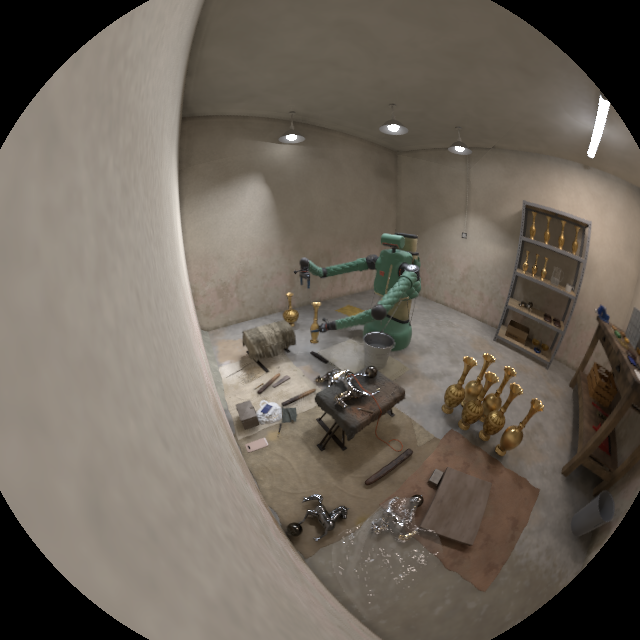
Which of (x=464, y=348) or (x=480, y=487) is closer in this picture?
(x=480, y=487)

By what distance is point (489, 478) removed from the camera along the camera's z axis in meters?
0.806

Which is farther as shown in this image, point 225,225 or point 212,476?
point 225,225

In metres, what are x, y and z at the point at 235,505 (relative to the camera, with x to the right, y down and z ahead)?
(-0.124, 0.272, 0.222)

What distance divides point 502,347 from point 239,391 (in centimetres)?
299.3

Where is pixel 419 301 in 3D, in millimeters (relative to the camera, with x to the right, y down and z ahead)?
(1646, -306, 3354)

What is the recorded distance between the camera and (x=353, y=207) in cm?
295.3

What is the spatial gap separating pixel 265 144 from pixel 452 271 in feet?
10.390

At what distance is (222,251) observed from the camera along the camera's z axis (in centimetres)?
222.0

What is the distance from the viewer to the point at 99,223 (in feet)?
0.252

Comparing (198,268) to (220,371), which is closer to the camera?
(220,371)

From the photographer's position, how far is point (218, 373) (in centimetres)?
178.4

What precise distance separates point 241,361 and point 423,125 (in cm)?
344.5

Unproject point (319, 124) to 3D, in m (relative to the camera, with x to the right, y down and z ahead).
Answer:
(-0.007, -2.560, 2.054)

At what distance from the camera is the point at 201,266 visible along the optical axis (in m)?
2.145

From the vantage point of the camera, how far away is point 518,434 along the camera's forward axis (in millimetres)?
824

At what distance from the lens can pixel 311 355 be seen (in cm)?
208.4

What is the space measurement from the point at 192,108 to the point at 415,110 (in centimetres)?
229.6

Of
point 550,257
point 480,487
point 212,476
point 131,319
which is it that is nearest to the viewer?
point 131,319

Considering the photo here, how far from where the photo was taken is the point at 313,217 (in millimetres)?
2681

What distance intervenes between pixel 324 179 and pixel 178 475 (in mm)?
3140

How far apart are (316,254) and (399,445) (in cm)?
251.8

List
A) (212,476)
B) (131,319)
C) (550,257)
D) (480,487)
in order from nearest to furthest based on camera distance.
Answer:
1. (131,319)
2. (212,476)
3. (480,487)
4. (550,257)
